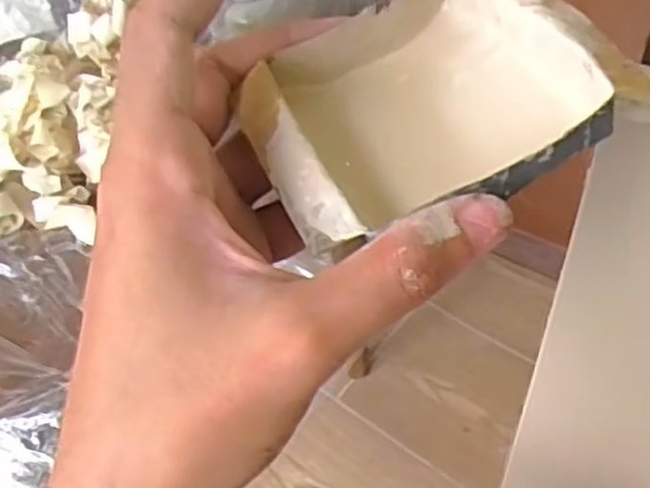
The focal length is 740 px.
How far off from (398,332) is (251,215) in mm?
808

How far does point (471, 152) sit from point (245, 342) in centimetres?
9.1

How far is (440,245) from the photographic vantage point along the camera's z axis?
183 mm

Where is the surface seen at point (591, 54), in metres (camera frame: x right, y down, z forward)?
(0.072, -0.051, 0.202)

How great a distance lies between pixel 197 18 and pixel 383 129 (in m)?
0.066

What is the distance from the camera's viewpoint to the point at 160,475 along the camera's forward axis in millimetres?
176

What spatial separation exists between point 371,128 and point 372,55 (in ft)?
0.088

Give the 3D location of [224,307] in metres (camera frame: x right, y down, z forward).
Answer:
(-0.025, 0.016, 0.181)

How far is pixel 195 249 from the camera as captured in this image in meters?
0.184

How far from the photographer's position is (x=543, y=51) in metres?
0.217

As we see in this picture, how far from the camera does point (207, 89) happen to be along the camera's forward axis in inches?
8.88

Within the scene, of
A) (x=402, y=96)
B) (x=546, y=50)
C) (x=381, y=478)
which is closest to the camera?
(x=546, y=50)

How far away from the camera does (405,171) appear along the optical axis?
22.2 centimetres

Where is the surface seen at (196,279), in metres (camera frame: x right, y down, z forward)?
(-0.032, 0.009, 0.183)

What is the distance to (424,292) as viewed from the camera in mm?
182

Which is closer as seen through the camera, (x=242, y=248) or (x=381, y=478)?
(x=242, y=248)

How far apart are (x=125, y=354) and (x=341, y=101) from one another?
0.359 feet

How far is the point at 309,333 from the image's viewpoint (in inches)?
6.89

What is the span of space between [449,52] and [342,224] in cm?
8.2

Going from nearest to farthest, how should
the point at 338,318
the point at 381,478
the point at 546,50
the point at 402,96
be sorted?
the point at 338,318, the point at 546,50, the point at 402,96, the point at 381,478

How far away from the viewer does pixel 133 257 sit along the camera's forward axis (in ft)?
0.601

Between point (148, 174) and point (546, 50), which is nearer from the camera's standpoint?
point (148, 174)
